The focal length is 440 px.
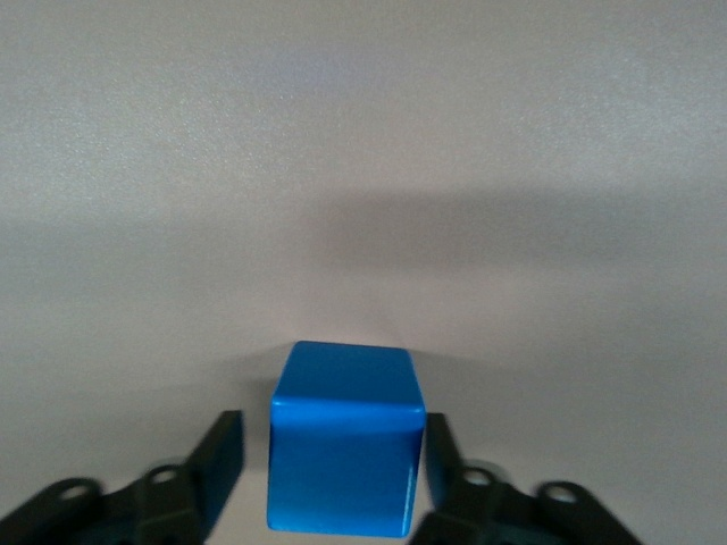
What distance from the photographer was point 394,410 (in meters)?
0.14

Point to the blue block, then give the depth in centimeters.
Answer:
(344,436), 13.8 centimeters

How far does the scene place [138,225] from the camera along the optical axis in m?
0.17

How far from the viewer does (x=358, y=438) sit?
5.43 inches

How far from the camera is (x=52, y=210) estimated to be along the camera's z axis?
0.17 metres

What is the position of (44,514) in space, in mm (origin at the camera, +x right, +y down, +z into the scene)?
(-72, 54, 98)

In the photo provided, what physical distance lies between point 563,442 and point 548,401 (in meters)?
0.02

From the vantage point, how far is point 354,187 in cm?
16.8

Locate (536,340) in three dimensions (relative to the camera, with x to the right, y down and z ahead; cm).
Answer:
(7.1, 2.7, 18.3)

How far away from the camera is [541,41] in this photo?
6.23 inches

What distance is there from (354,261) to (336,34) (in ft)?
0.27

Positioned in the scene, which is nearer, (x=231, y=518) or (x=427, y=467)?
(x=427, y=467)

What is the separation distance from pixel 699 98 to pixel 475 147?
8.6 cm

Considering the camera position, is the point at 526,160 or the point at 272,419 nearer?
the point at 272,419

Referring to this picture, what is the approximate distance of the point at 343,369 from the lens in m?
0.16

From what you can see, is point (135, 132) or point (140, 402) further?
point (140, 402)

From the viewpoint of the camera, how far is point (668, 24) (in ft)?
0.52

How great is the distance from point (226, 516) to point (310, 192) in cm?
15.0
